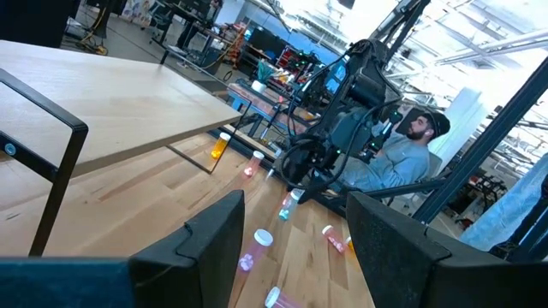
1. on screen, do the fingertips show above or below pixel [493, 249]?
Above.
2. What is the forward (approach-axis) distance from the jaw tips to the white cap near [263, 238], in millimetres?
220mm.
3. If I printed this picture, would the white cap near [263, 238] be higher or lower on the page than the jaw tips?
Lower.
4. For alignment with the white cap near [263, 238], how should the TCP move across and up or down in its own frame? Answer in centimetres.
Left 2.8cm, down 17.8cm.
